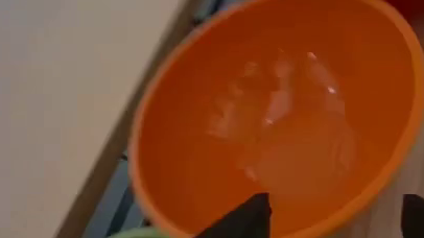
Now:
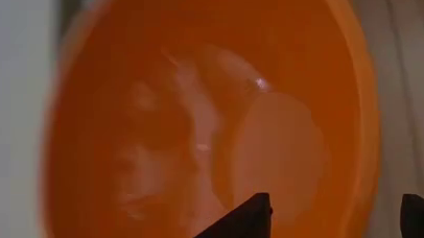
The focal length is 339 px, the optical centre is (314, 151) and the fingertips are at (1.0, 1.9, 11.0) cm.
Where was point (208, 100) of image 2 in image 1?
[291, 92]
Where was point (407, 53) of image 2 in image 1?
out of view
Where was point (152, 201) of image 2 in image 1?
[224, 142]
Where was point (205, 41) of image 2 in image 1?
[308, 50]
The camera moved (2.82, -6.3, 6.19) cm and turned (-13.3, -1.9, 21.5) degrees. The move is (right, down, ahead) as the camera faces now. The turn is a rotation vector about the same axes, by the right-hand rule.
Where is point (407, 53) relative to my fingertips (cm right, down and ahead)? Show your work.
Same point in image 1: out of view, so can't triangulate
Depth by eye ≈ 20.5 cm
Right of the camera = (x - centre x) · depth / focal length = (407 - 314) · 20.5 / 339 = 5.6 cm
Down from the camera = (y - centre y) · depth / focal length = (53 - 151) · 20.5 / 339 = -5.9 cm
Offset = (right, down, depth) - fingertips = (5.6, -5.9, 20.5) - (1.0, 1.9, 11.0) = (4.6, -7.8, 9.5) cm
If I closed now, would that point be between the fingertips? no
